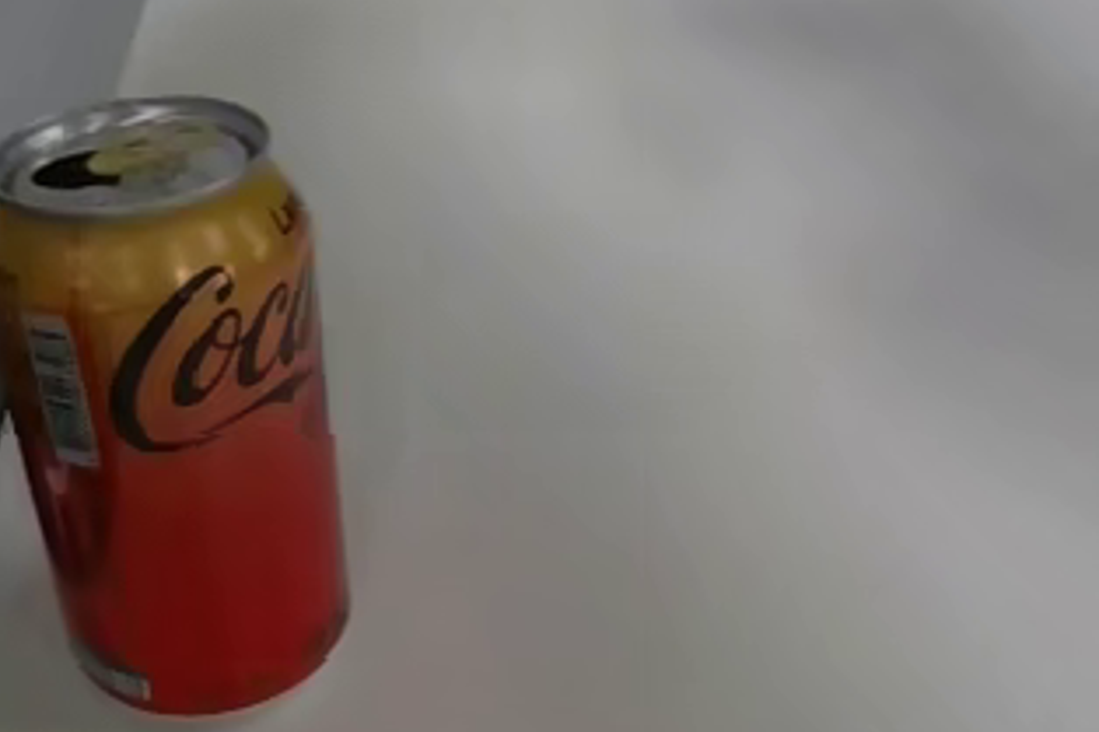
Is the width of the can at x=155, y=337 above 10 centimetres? No.
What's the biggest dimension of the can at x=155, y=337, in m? 0.124 metres.
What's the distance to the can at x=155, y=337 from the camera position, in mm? 238 millimetres.
